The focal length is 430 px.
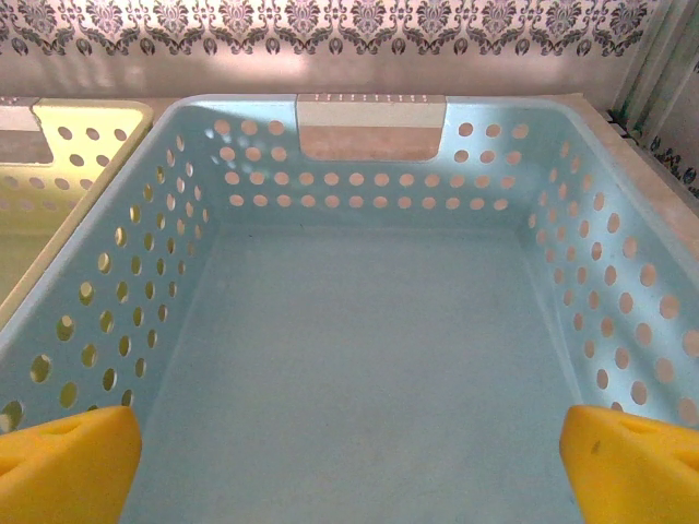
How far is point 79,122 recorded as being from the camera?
0.221 meters

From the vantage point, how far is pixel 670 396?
5.99 inches

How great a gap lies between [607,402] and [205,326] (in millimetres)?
190

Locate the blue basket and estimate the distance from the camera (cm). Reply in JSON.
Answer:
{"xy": [371, 109], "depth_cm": 23.2}

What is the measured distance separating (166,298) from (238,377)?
51 mm

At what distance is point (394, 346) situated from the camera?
210 millimetres

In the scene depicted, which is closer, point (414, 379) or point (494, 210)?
point (414, 379)

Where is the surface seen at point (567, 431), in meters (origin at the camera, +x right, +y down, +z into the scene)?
(0.047, 0.036, 0.093)

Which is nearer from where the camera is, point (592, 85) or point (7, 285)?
point (7, 285)

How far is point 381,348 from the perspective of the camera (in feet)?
0.685

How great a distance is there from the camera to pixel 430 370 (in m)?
0.201

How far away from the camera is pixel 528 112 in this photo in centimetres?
22.7

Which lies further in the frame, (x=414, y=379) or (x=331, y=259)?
(x=331, y=259)

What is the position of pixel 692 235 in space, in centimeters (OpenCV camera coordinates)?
(22.5, -2.1, 27.9)

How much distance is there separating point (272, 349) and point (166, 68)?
0.343m

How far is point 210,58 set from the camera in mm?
410

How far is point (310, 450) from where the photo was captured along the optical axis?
174 mm

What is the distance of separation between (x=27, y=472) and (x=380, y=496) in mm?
128
